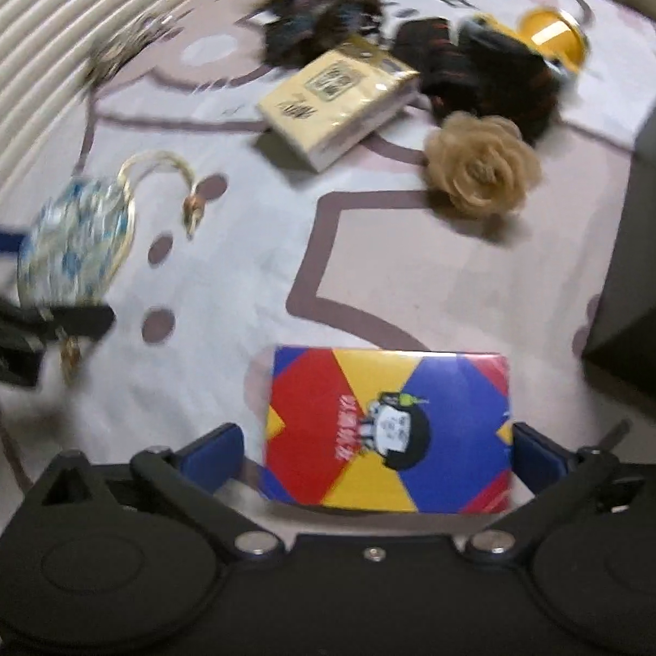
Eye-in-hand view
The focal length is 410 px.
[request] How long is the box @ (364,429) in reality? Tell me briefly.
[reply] Roughly 7.5 cm at its longest.
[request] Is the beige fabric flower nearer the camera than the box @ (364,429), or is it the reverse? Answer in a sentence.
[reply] I'd say the box.
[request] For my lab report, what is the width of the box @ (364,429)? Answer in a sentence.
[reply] I'd say 4.9 cm.
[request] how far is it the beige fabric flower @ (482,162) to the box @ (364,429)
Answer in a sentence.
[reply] It's about 12.4 cm.
